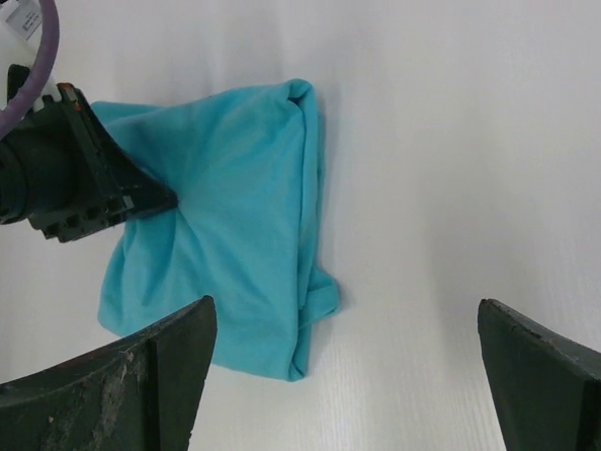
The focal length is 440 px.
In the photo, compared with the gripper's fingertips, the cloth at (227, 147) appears higher.
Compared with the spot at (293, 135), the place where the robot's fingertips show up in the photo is lower.
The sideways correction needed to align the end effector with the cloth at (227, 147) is 0.101 metres left.
